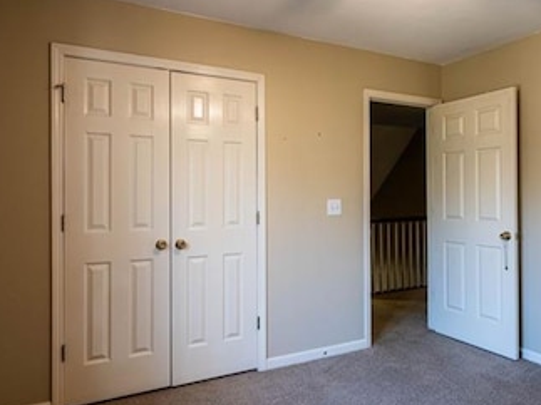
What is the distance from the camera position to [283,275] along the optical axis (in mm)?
3034

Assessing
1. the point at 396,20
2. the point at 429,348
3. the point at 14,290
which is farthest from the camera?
the point at 429,348

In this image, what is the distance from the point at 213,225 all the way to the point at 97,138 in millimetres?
876

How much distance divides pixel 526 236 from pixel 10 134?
339 centimetres

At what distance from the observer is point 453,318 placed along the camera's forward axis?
11.5 ft

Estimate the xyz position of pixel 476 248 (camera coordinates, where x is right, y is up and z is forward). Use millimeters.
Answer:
(1633, -360, 3273)

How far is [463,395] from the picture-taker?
252cm

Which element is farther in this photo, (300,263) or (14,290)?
(300,263)

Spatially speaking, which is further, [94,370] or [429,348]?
[429,348]

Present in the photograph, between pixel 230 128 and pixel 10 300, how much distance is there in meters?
1.59

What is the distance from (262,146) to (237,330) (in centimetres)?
127

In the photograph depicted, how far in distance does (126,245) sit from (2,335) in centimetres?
76

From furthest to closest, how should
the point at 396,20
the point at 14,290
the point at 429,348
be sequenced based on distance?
the point at 429,348, the point at 396,20, the point at 14,290

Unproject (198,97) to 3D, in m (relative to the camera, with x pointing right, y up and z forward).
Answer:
(-0.46, 0.68, 2.73)

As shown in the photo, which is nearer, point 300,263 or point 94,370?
point 94,370

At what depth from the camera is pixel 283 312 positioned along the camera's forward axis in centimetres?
303

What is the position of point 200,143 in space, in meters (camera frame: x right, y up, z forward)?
(-0.45, 0.39, 2.75)

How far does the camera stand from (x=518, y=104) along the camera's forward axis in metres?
3.04

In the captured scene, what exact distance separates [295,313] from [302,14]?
205 cm

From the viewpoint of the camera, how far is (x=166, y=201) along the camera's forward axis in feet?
8.73

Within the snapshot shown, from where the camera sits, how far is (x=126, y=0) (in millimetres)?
2522

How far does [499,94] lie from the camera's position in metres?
3.08

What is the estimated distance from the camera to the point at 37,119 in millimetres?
2352
